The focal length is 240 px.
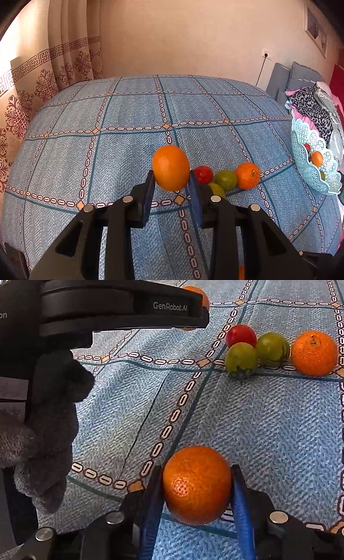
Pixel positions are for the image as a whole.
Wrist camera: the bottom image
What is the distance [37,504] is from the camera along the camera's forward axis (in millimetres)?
110

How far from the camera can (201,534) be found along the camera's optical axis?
0.122 meters

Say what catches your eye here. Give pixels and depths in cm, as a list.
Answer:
- pebbled orange (197, 483): 10.1 cm

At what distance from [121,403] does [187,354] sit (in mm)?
82

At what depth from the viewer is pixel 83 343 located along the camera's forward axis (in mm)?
90

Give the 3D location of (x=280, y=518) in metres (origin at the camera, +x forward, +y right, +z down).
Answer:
(0.073, 0.037, 0.035)

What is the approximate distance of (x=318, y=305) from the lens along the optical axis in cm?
22.7

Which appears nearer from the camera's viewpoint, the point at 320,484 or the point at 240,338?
the point at 320,484

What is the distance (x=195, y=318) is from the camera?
11.1 centimetres

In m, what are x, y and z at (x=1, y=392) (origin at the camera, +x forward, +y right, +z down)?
(0.086, -0.076, -0.011)

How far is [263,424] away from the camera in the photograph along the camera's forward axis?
0.156 metres

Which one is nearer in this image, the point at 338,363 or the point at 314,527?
the point at 314,527

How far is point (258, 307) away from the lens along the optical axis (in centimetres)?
25.6

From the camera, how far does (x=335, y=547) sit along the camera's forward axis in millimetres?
58

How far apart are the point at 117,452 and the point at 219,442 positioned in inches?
3.08

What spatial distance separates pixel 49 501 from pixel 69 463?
0.081 ft

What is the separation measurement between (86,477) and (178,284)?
34.7cm

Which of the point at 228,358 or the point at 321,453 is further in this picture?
the point at 228,358
